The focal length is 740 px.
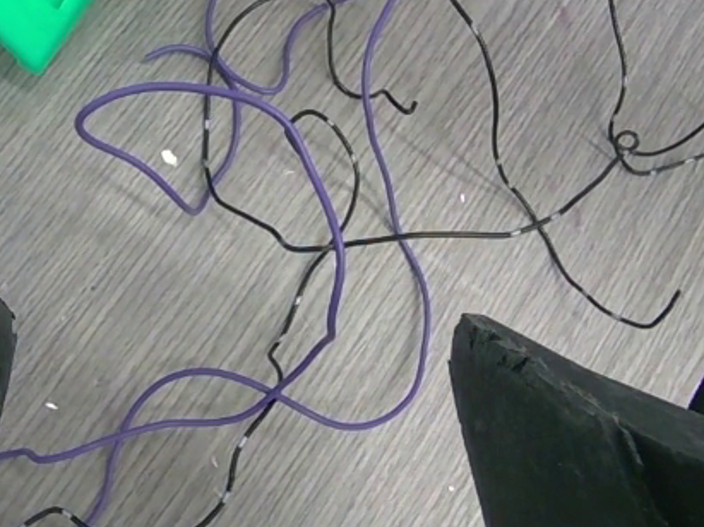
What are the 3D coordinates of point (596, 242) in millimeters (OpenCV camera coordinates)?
(82, -8, 267)

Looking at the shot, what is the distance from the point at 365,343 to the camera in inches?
9.26

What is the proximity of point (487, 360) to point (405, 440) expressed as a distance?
0.366 ft

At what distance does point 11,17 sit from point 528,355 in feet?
0.46

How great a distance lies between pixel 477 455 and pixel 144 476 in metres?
0.11

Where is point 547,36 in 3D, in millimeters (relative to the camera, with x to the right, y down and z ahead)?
(67, -80, 269)

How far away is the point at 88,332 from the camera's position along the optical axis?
20.7 cm

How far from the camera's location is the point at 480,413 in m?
0.14

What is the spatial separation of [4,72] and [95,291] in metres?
0.07

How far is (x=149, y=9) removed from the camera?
222 mm

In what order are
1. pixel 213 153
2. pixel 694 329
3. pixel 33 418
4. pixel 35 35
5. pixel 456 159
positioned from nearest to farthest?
pixel 35 35 → pixel 33 418 → pixel 213 153 → pixel 456 159 → pixel 694 329

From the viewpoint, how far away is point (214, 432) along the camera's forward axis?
0.22 metres

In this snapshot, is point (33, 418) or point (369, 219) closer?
point (33, 418)

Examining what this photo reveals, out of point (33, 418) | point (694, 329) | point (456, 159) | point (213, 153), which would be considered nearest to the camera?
point (33, 418)

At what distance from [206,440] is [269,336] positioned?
0.04m

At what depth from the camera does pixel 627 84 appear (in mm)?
278

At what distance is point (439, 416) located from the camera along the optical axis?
0.24 m

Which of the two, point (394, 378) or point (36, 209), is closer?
point (36, 209)

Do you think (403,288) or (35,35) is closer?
(35,35)

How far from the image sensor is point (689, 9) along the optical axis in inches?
11.46

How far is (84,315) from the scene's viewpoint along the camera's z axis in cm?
20.7

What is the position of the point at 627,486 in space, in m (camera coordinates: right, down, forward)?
(0.030, 0.025, 0.088)

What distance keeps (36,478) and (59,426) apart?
15 mm
